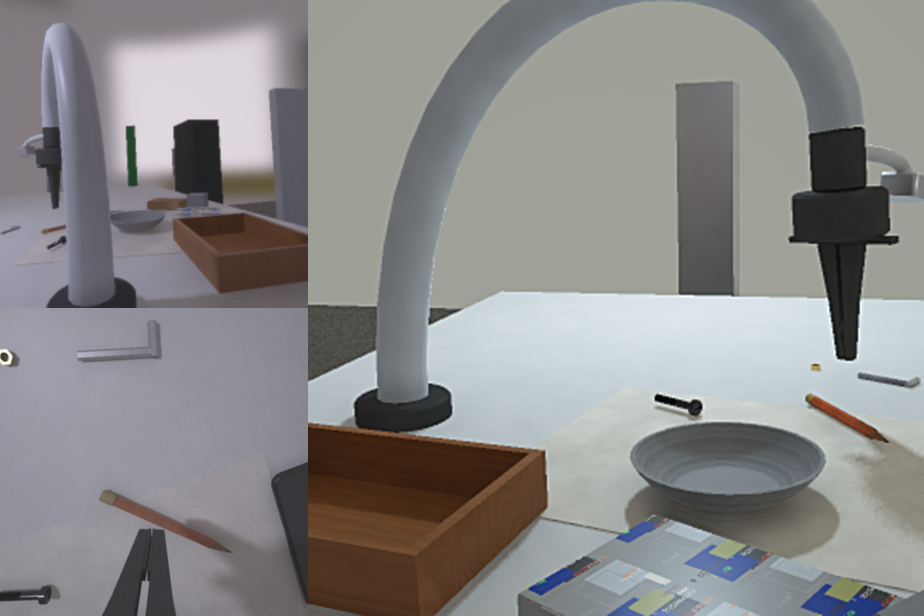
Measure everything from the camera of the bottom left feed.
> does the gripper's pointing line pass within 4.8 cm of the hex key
no
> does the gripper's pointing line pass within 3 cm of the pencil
yes
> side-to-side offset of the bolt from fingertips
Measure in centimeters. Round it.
Approximately 12 cm left.
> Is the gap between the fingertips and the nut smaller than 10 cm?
no
